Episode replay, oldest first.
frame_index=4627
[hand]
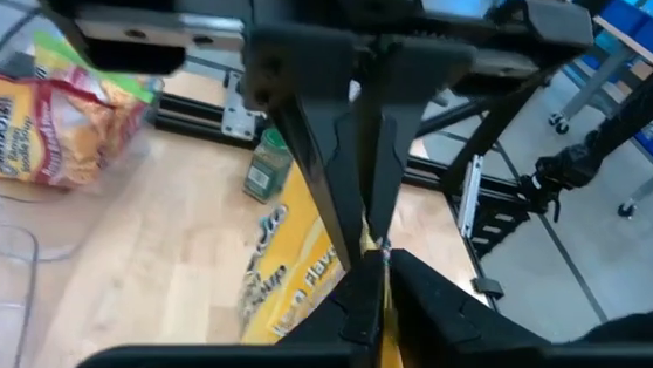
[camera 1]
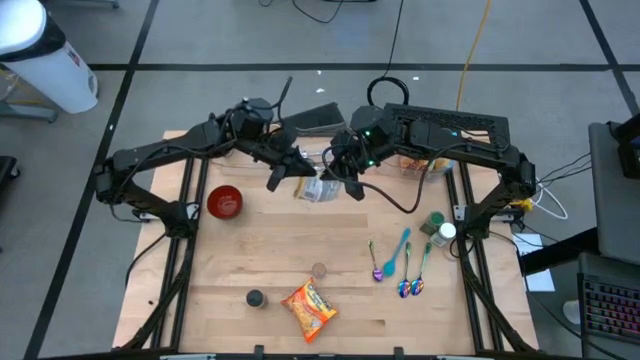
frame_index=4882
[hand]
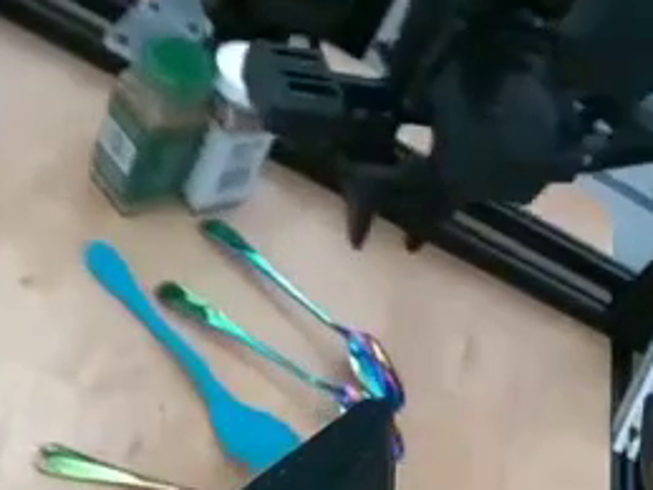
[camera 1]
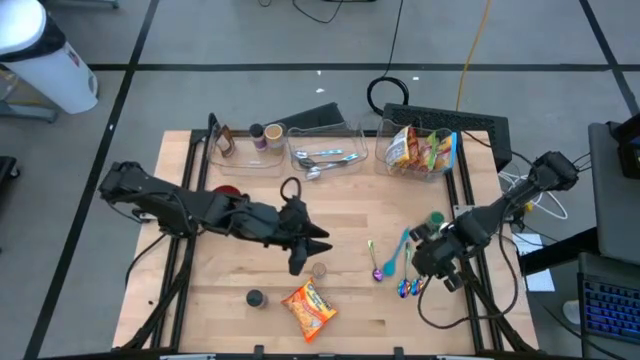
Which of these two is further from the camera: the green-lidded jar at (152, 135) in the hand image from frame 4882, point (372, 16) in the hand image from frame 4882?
Point (372, 16) in the hand image from frame 4882.

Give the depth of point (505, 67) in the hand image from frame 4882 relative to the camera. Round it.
14 inches.

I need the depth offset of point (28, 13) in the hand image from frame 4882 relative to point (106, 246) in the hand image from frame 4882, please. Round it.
4 inches.

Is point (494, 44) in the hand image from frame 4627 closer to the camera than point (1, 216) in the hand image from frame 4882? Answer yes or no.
Yes.

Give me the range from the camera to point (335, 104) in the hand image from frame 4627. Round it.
5 inches.

